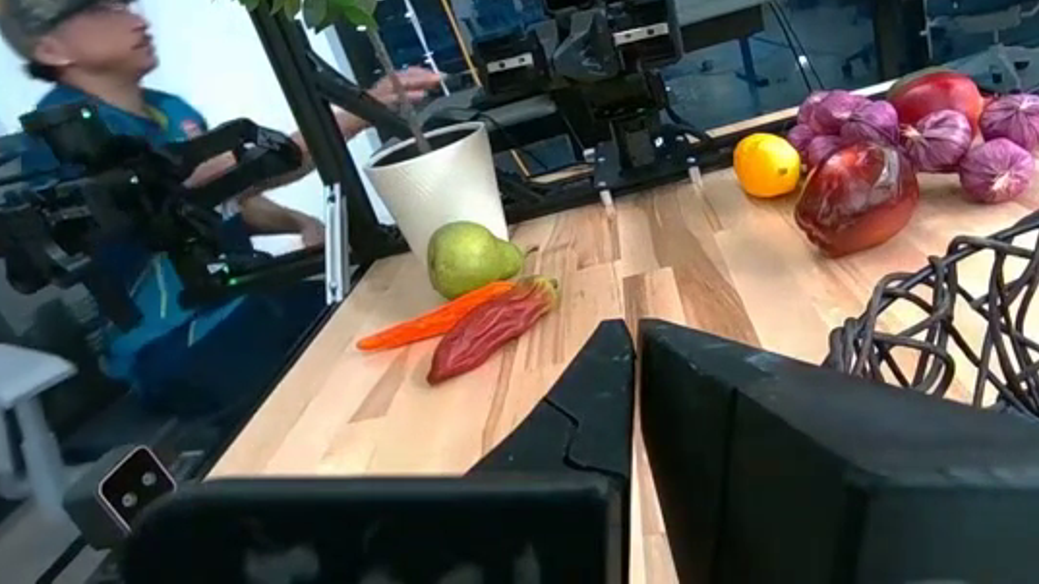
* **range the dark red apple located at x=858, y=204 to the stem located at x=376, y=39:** 447 mm
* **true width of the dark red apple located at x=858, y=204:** 90 mm
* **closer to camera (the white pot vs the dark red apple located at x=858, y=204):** the dark red apple
